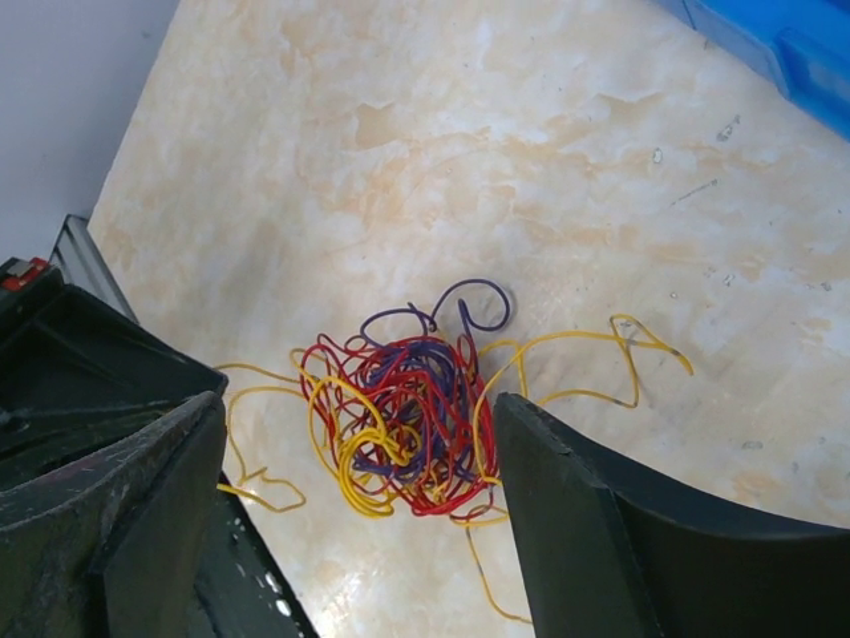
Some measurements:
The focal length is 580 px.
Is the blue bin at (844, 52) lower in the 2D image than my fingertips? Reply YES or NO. NO
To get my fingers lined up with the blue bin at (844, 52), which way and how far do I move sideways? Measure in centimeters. right 12.6
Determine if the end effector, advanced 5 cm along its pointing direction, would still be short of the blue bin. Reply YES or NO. YES
